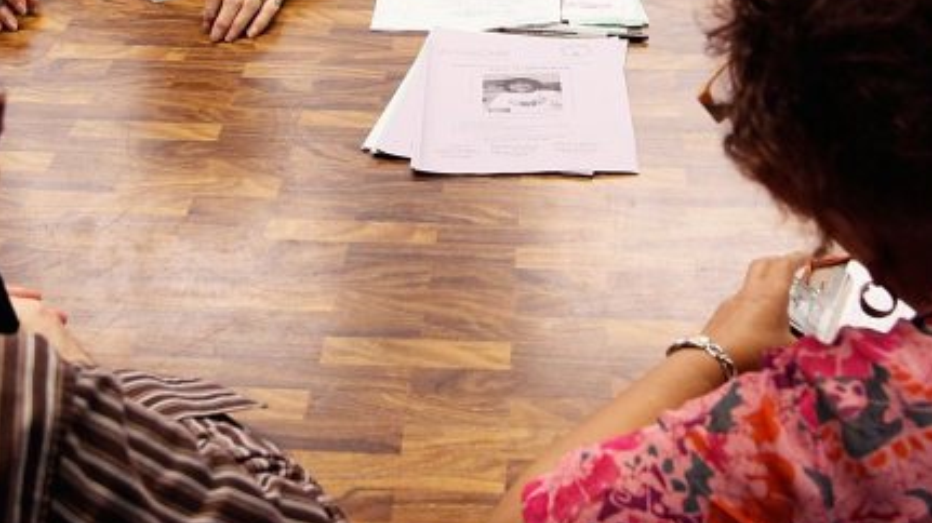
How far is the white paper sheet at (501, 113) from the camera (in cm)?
165.4
